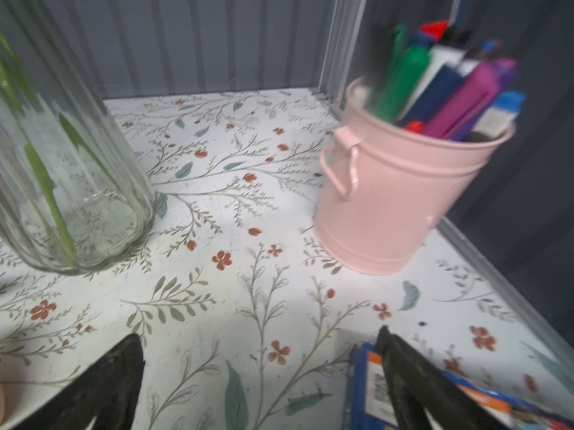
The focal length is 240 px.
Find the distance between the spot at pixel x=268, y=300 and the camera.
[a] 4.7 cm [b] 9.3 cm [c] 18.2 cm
c
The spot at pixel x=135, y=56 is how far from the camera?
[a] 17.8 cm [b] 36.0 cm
b
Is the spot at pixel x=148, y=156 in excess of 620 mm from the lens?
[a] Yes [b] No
b
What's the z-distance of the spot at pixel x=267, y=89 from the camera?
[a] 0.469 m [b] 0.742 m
a
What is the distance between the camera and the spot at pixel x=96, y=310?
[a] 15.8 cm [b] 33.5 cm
a
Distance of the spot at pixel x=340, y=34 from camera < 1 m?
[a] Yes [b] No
a
